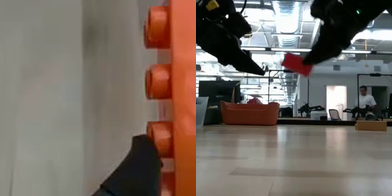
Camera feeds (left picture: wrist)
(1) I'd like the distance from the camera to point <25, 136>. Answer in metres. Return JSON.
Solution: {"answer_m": 0.261}
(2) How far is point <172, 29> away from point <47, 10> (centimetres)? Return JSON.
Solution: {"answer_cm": 22.2}
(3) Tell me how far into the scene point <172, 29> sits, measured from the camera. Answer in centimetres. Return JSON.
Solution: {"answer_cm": 10.0}
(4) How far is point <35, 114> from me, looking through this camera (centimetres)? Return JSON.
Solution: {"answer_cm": 26.8}
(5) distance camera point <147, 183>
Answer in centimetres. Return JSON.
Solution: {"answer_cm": 7.8}
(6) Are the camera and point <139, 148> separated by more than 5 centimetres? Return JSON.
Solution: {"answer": true}
